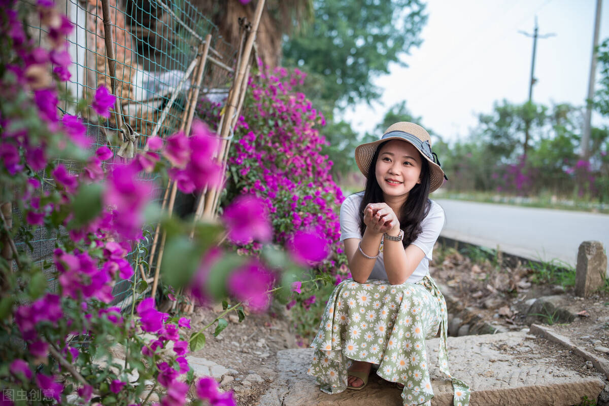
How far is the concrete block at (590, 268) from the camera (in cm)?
221.1
